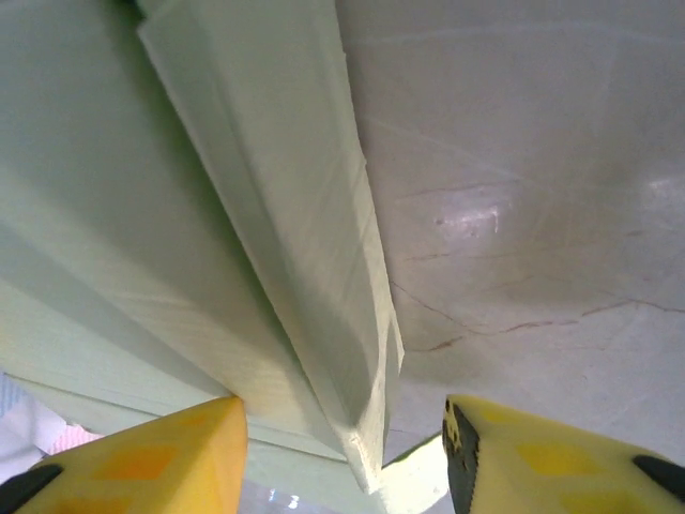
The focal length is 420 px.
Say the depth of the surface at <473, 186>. 83 mm
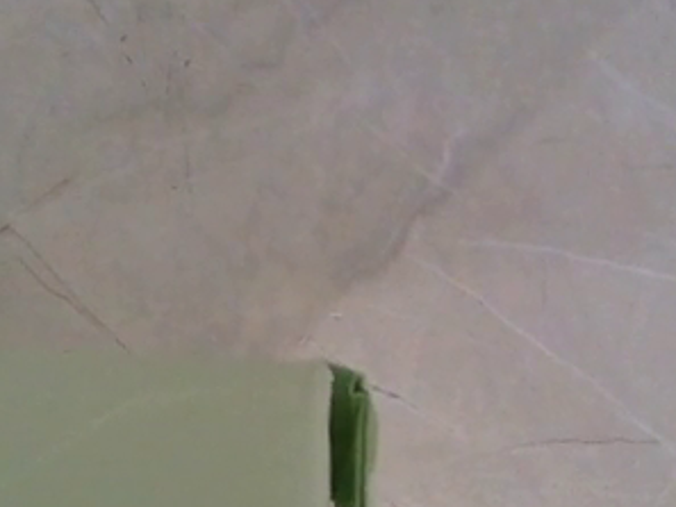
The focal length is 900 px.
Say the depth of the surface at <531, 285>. 138 mm
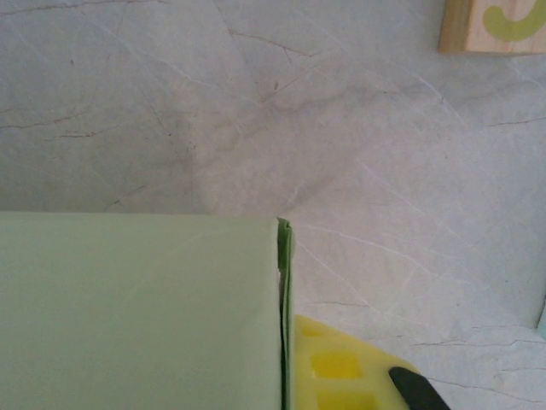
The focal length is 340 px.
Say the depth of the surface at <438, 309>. 145 mm
